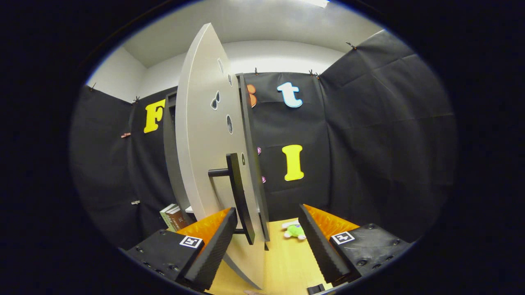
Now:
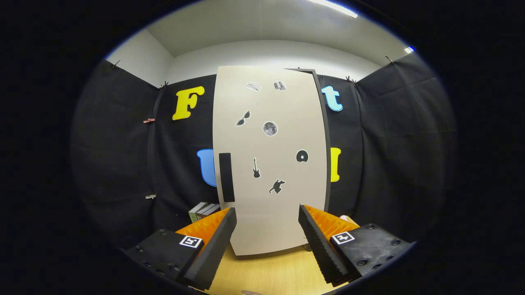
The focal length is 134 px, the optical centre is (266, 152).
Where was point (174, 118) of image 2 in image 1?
[145, 131]
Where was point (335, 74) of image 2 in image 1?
[298, 69]
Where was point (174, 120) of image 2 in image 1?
[146, 133]
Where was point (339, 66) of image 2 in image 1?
[303, 60]
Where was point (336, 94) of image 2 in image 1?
[295, 90]
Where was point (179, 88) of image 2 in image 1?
[148, 102]
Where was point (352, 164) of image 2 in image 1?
[317, 160]
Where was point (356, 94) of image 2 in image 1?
[319, 87]
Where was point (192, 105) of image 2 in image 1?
[158, 118]
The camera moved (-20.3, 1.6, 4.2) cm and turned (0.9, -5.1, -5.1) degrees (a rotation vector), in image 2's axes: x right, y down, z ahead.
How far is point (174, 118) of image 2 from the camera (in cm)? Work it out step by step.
Match in image 1: (145, 131)
Lens distortion: too large to triangulate
Depth ~ 76.6 cm
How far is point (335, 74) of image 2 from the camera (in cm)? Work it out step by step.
Match in image 1: (298, 69)
Lens distortion: too large to triangulate
Depth ~ 91.3 cm
